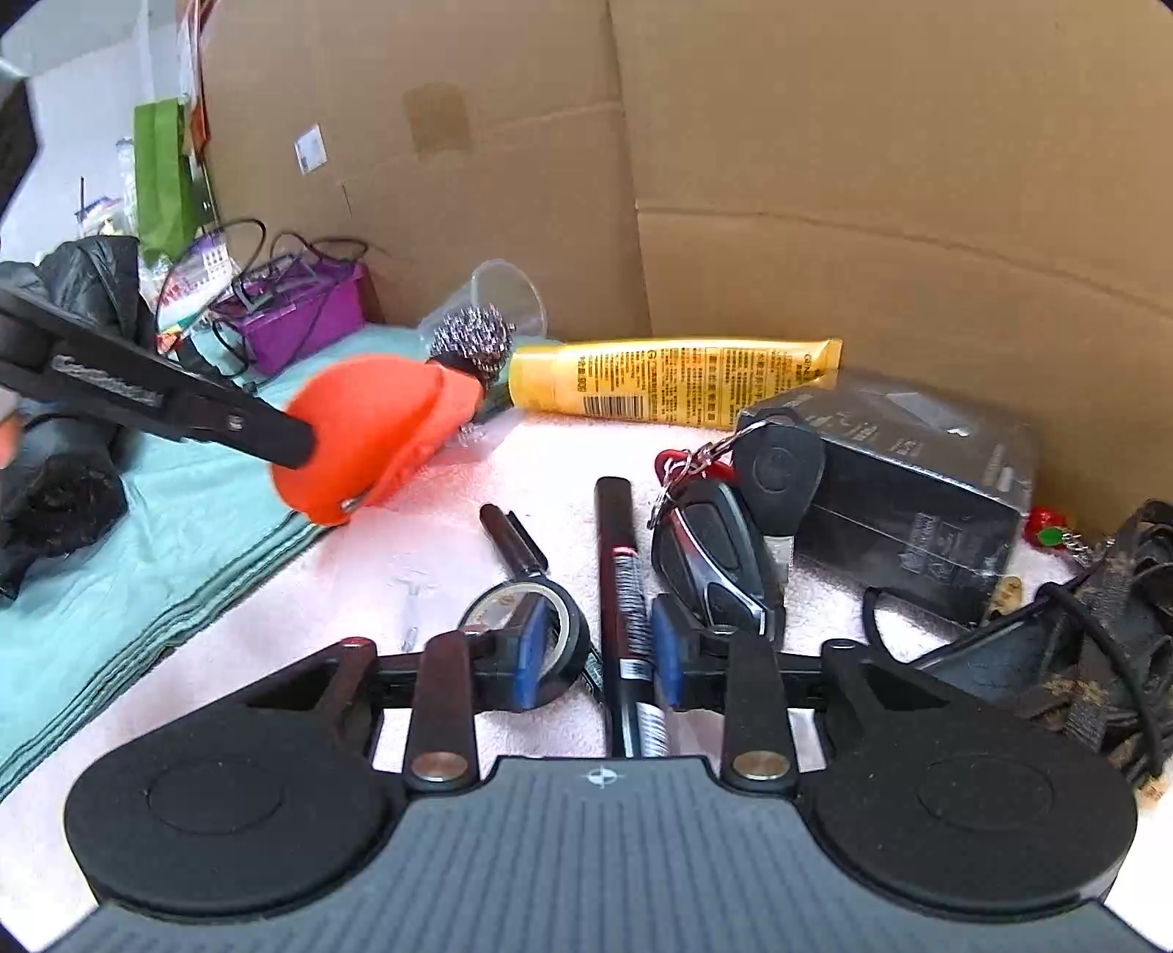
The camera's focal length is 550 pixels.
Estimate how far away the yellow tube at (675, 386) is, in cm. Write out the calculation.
Actual size ≈ 4.1 cm
Opposite edges: (675, 339), (675, 424)
Apparent size = 424 - 339 = 85 px
Depth = focal length * actual size / apparent size = 550 * 4.1 / 85 = 26.5 cm
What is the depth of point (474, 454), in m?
0.262
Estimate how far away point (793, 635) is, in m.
0.156
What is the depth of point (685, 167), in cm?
23.2
